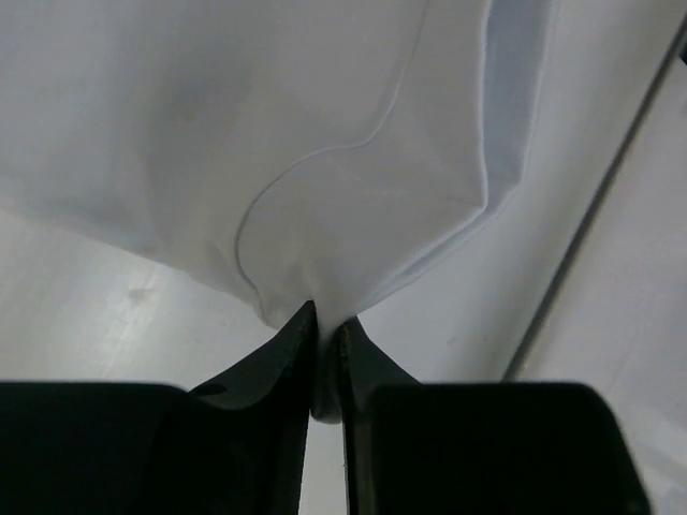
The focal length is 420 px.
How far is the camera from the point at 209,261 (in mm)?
305

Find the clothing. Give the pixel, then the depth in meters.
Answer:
(323, 141), 0.311 meters

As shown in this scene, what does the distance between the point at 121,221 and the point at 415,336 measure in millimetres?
257

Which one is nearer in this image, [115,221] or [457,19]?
[115,221]

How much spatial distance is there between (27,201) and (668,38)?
1.853ft

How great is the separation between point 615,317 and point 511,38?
0.322m

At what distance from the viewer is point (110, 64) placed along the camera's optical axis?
0.258 metres

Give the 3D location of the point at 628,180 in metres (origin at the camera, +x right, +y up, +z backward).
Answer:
(0.292, 0.083, -0.427)

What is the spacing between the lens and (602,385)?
48.9 cm

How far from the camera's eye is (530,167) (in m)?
0.386

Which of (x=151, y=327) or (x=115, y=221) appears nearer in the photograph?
(x=115, y=221)

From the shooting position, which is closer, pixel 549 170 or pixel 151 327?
pixel 151 327

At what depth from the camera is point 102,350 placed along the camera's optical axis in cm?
29.5

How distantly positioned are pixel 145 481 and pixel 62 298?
0.299m

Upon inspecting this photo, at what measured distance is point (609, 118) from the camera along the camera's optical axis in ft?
1.333

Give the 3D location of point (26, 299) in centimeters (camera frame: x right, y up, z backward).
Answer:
(-20.7, -2.5, -27.2)

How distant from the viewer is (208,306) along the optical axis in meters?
0.314

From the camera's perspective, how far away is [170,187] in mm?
288

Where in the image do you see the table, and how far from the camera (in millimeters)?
(108, 311), 290 millimeters
